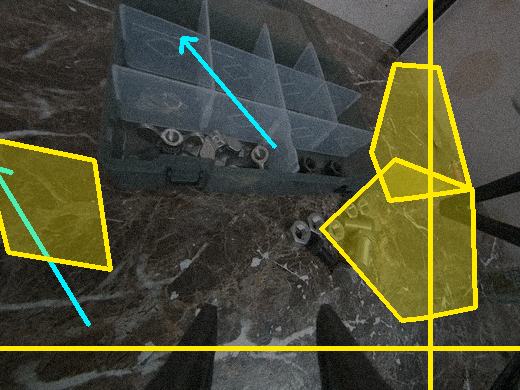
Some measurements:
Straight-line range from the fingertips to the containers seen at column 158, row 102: 17.6 cm.
